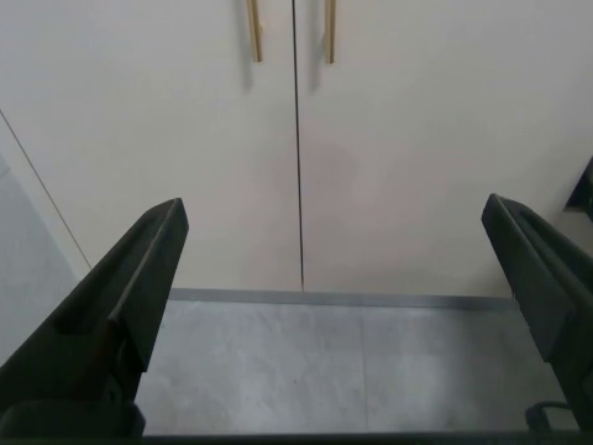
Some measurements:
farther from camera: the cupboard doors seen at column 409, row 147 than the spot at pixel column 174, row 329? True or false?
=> false
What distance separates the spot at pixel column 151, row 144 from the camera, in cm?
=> 58.7
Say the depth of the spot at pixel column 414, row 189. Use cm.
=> 62.5
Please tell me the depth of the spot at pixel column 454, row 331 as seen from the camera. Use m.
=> 0.873
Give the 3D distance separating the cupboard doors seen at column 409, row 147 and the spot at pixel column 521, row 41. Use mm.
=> 182
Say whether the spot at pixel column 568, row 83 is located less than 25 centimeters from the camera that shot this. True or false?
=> false
